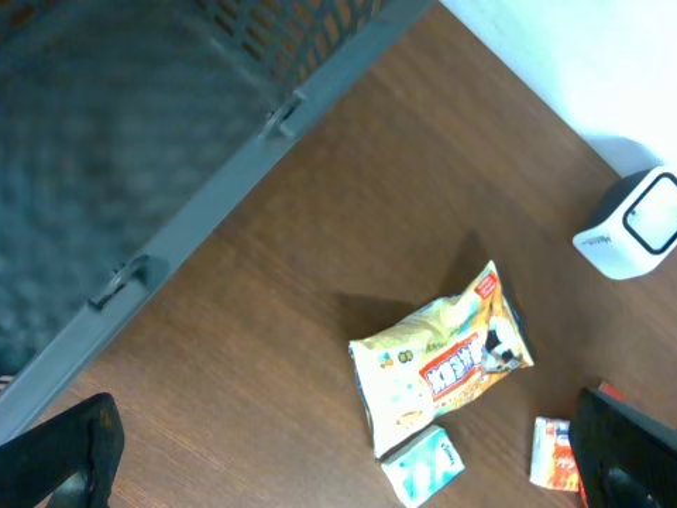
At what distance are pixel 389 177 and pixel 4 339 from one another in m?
0.403

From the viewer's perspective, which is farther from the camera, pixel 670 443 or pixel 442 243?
pixel 442 243

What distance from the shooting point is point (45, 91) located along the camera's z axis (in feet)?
1.378

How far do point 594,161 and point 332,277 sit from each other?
40.9cm

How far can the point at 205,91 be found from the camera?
0.460m

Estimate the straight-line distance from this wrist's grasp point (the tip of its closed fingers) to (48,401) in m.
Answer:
0.136

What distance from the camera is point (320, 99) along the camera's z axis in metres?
0.213

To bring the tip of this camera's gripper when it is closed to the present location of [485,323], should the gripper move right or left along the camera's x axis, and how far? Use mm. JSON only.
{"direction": "right", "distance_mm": 164}

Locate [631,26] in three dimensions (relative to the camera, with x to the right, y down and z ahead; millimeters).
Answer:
(310, -241, 472)

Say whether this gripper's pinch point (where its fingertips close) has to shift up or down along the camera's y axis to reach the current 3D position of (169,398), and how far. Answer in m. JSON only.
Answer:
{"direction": "down", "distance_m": 0.105}

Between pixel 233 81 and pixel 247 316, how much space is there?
240mm

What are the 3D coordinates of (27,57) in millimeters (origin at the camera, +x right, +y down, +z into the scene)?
(-281, -178, 417)

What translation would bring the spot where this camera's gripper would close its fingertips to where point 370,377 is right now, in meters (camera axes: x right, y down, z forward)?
(0.030, 0.089, 0.361)

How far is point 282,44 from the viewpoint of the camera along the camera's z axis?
16.51 inches

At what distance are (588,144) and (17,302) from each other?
0.687 m

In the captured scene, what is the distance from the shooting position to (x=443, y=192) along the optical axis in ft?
1.803

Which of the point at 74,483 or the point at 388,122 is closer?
the point at 74,483

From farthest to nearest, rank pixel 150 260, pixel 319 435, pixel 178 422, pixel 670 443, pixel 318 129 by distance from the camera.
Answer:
pixel 318 129, pixel 319 435, pixel 178 422, pixel 150 260, pixel 670 443

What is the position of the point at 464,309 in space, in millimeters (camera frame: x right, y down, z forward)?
(140, 62, 504)

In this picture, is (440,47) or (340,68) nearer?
(340,68)

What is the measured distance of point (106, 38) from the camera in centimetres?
44.0

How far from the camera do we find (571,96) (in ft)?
1.919

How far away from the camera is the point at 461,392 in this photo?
1.589 ft

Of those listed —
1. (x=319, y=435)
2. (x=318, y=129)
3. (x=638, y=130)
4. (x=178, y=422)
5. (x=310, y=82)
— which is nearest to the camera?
(x=310, y=82)

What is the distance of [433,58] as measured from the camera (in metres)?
0.572

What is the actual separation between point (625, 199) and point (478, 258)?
0.629ft
